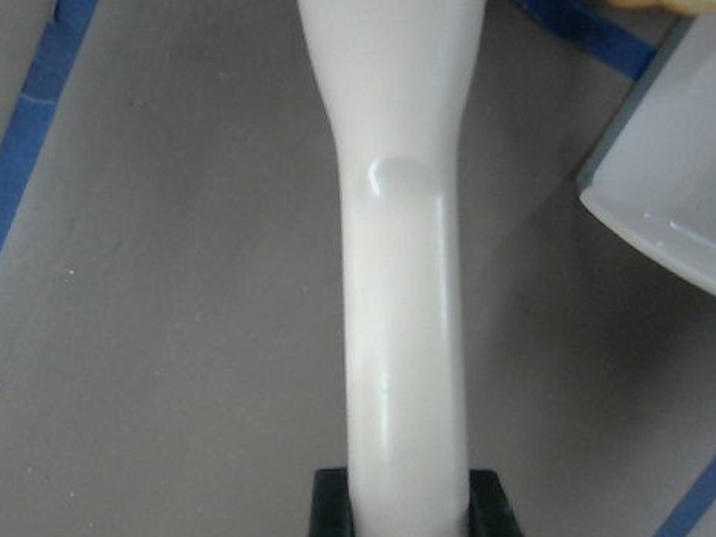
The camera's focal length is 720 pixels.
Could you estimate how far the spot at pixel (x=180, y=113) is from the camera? Roughly 7.8 inches from the viewpoint.
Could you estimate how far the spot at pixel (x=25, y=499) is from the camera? Roughly 9.7 inches from the viewpoint.
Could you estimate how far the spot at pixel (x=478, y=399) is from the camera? Roughly 9.2 inches from the viewpoint.
